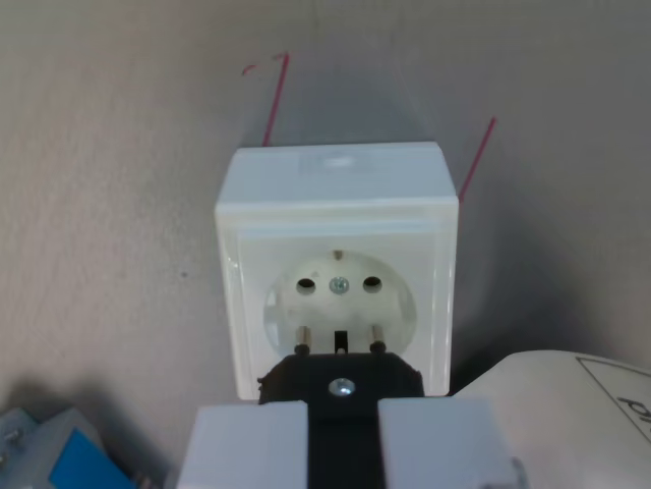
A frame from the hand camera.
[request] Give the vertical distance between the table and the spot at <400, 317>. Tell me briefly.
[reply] It's 1.7 in up.
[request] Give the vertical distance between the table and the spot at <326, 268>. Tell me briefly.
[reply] It's 1.4 in up.
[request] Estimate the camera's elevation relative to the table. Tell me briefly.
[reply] The camera is at 7.4 in.
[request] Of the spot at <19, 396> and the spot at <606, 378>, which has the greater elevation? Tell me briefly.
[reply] It's the spot at <606, 378>.
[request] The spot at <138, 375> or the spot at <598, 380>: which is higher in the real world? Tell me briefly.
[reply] The spot at <598, 380> is higher.
